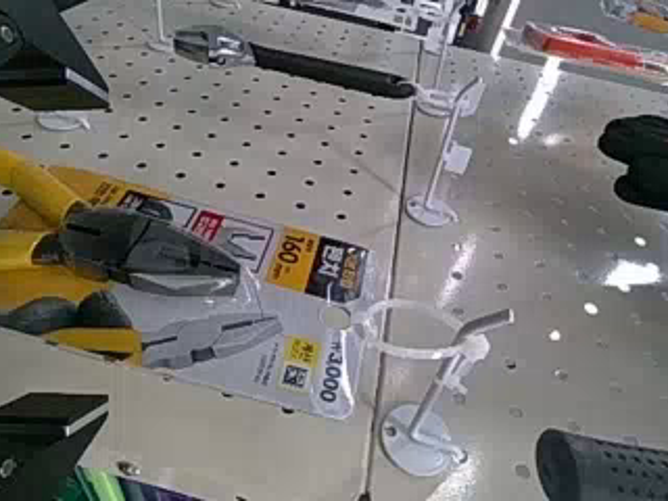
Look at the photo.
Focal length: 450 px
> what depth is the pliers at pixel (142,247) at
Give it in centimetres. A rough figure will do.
14 cm
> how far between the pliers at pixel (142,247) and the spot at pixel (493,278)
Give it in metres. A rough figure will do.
0.22 m
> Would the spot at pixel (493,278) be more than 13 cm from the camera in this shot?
yep
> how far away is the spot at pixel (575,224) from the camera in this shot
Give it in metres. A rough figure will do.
0.35 m
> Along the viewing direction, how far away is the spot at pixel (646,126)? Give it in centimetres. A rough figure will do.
27 cm
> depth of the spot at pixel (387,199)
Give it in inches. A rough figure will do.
13 in
